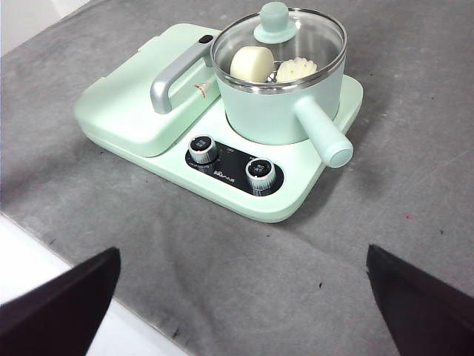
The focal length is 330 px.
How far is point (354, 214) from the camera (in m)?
0.401
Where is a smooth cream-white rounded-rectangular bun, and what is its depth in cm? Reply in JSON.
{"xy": [252, 64], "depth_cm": 41.0}
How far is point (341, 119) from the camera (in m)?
0.426
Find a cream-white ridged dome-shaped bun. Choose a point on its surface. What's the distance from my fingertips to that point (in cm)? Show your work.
Where the fingertips would meet: at (245, 257), depth ~ 12.3 cm
Cream-white ridged dome-shaped bun: at (297, 70), depth ~ 39.6 cm
Ahead = object depth - fingertip depth = 39.6 - 12.3 = 27.3 cm
Right of the fingertips ~ 6.3 cm
Down from the fingertips ~ -15.6 cm
Straight-line distance = sqrt(ahead**2 + right**2 + down**2) = sqrt(27.3**2 + 6.3**2 + (-15.6)**2) = 32.1 cm
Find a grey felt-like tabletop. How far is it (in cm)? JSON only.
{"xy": [414, 149], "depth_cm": 44.7}
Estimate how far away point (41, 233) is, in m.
0.452
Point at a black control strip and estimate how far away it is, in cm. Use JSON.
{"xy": [229, 175], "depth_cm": 39.5}
